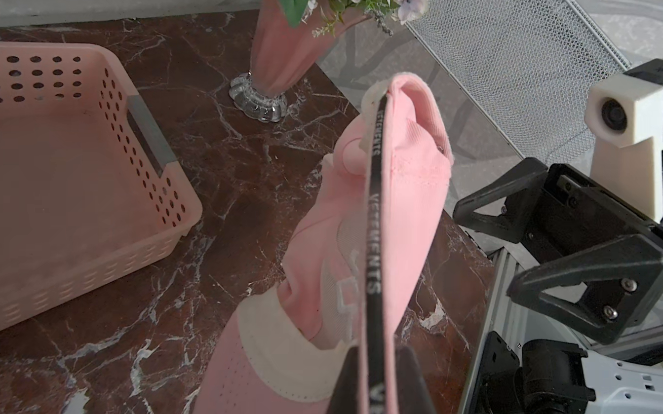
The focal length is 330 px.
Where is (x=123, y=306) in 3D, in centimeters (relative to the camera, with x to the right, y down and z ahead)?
(-18.9, 8.4, 35.1)

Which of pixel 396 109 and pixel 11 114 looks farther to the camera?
pixel 11 114

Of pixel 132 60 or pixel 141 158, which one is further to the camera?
pixel 132 60

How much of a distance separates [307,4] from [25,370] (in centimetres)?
36.0

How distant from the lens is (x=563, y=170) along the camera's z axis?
0.230 meters

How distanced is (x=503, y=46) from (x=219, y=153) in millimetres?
498

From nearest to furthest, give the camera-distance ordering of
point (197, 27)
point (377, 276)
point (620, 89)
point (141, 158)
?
1. point (377, 276)
2. point (620, 89)
3. point (141, 158)
4. point (197, 27)

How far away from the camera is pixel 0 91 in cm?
35.2

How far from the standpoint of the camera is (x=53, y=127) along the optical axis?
1.277 ft

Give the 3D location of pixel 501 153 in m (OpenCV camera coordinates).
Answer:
(0.345, -0.101, 0.622)

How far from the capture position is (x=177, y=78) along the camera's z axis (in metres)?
0.503

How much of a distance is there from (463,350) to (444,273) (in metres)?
0.119

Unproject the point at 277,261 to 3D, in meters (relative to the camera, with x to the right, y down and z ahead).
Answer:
(-0.064, 0.063, 0.443)

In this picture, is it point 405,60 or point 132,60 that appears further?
point 405,60

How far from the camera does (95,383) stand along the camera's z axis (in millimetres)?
320

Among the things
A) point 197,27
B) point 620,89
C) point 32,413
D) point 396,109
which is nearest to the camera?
point 396,109

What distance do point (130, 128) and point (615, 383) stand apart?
1.974ft

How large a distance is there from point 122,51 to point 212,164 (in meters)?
0.192

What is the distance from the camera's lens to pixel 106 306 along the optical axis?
0.345 metres

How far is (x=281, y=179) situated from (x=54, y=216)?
0.794 ft

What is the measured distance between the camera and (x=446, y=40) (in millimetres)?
580

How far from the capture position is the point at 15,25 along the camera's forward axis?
1.427 ft

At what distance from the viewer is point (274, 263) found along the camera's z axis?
441mm
